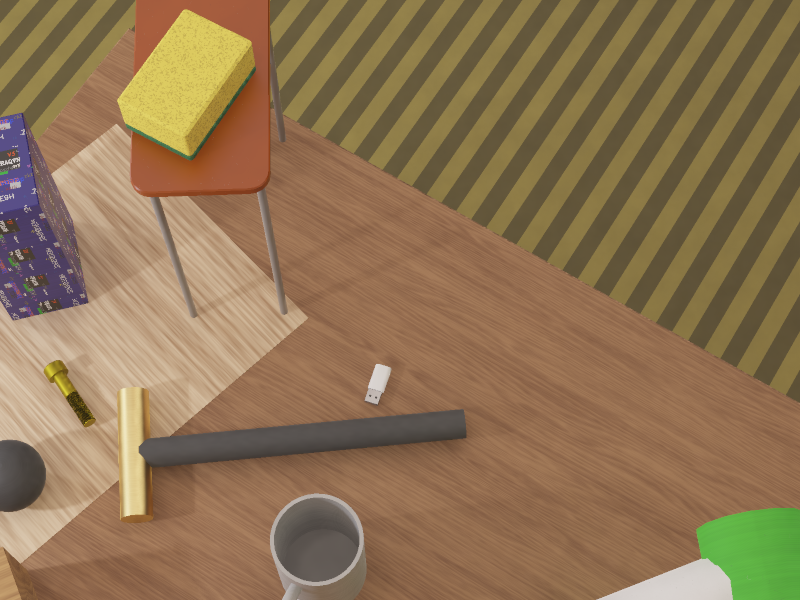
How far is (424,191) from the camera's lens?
238.3 cm

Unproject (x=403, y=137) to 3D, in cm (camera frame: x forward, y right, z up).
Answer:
(242.0, 0.6, 26.2)

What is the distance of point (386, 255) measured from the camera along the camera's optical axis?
133.5 cm

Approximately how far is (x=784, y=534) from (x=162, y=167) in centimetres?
48.8

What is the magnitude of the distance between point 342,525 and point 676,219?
1.292 meters

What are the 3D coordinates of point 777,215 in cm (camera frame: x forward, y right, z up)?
(236.6, 59.6, 13.3)

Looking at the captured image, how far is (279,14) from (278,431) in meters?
1.398

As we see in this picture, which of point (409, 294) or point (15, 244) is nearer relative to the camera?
point (15, 244)

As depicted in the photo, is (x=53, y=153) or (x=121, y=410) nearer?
(x=121, y=410)

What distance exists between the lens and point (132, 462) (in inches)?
48.56

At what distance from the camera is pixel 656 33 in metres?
2.496

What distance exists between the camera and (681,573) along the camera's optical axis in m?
0.899

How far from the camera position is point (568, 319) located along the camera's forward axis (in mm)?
1311

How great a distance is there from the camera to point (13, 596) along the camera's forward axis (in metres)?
1.135

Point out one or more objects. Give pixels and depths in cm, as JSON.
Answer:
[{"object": "hammer", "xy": [253, 443], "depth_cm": 124.1}, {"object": "sponge", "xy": [187, 84], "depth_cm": 103.8}]

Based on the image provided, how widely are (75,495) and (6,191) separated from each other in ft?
0.887

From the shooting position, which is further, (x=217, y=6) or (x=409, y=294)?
(x=409, y=294)

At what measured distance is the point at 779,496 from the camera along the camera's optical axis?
1250 mm
